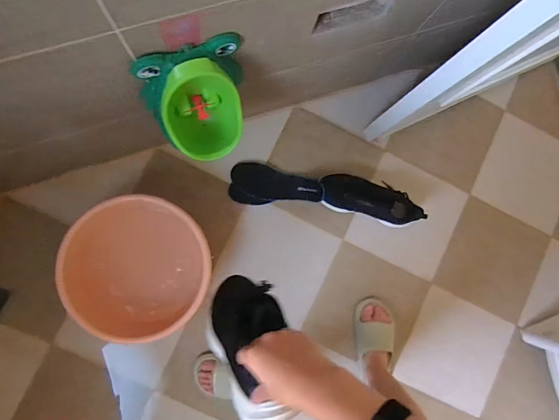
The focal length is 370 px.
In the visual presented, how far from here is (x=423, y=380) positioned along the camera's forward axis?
1.063 meters

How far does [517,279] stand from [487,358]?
0.296 meters

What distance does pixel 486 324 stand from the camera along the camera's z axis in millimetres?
1061

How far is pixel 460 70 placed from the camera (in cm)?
61.0

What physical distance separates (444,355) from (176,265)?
0.812m

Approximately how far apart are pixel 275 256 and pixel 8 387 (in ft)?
2.776

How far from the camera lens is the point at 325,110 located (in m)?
1.055

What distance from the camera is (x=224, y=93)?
728 millimetres

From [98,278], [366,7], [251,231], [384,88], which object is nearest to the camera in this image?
[366,7]

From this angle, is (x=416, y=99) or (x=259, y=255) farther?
(x=259, y=255)

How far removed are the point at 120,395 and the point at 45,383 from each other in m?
0.915

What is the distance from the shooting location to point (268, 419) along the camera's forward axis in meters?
0.461

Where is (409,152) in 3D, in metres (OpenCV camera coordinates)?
(0.441, -0.194, 1.250)

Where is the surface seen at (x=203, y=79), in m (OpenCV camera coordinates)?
(-0.146, -0.249, 0.700)

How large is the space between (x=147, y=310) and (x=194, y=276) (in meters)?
0.146

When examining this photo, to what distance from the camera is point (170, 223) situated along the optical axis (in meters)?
0.982

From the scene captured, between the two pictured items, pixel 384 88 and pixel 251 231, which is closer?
pixel 384 88

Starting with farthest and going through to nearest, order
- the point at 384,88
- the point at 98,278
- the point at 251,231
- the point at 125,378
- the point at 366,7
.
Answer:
the point at 125,378, the point at 251,231, the point at 384,88, the point at 98,278, the point at 366,7

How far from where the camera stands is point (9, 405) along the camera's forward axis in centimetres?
103.5

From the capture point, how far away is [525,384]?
114.6 centimetres

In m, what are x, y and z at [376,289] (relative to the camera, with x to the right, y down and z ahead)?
(0.285, 0.235, 1.084)

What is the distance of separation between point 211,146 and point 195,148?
0.108 ft

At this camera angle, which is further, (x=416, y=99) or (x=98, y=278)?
(x=98, y=278)
